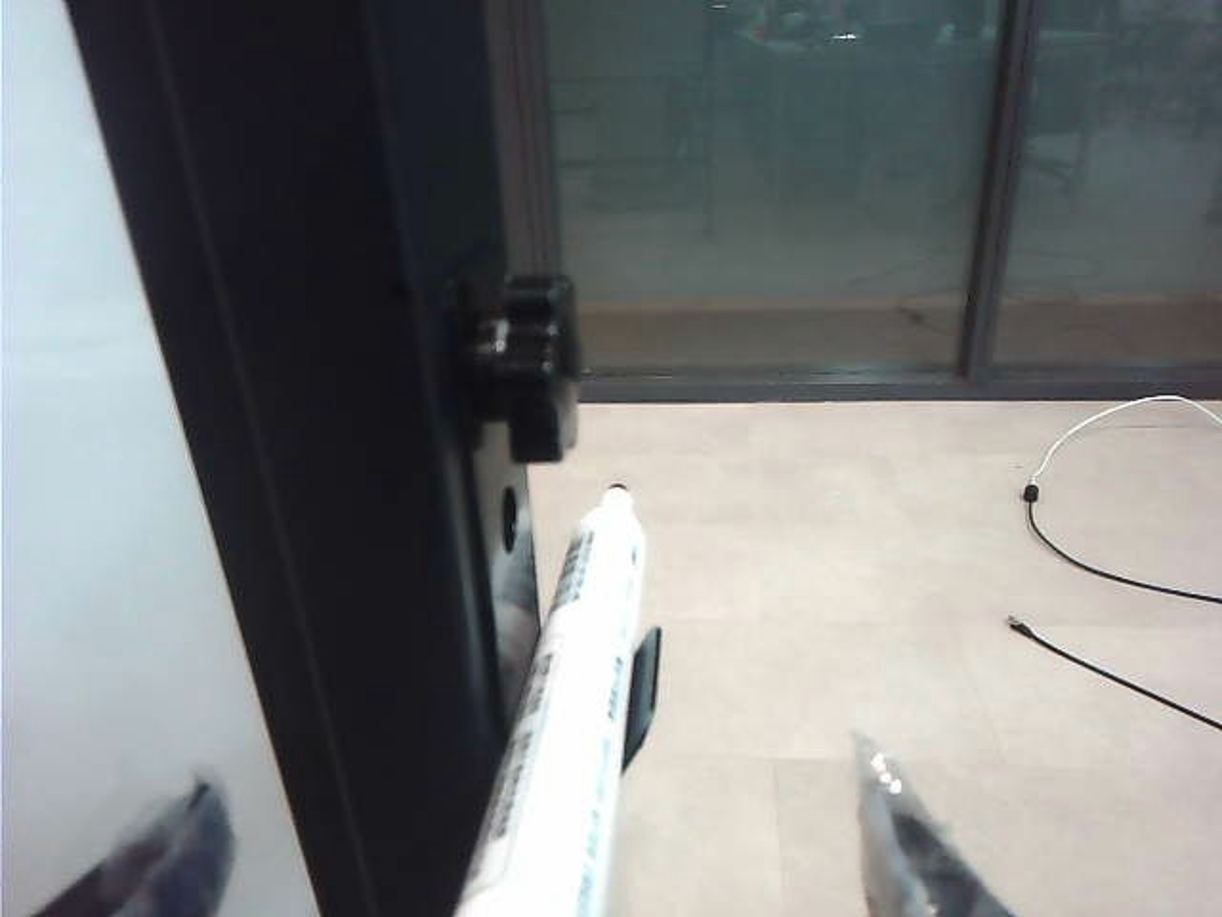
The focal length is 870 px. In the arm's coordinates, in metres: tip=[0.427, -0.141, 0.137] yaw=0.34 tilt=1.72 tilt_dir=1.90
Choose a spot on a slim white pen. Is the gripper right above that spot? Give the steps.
Slim white pen: pixel (564, 736)
Going straight down, the gripper lands at: (542, 816)
Offset right in the picture: about 0.002 m
Offset up in the picture: about 0.013 m
Picture right, in the arm's axes = (cos(yaw), sin(yaw)) = (cos(0.34), sin(0.34)) = (0.943, 0.333)
Picture up, in the arm's axes = (-sin(yaw), cos(yaw)) = (-0.333, 0.943)
Move = offset right * picture right + offset up * picture up = 0.002 * (0.943, 0.333) + 0.013 * (-0.333, 0.943) = (-0.002, 0.013) m
Target = tip + move = (0.427, -0.141) + (-0.002, 0.013) = (0.425, -0.128) m
Distance to move = sqrt((-0.002)^2 + 0.013^2) = 0.013 m
Lined up (within 0.02 m)? 0.013 < 0.02, so yes
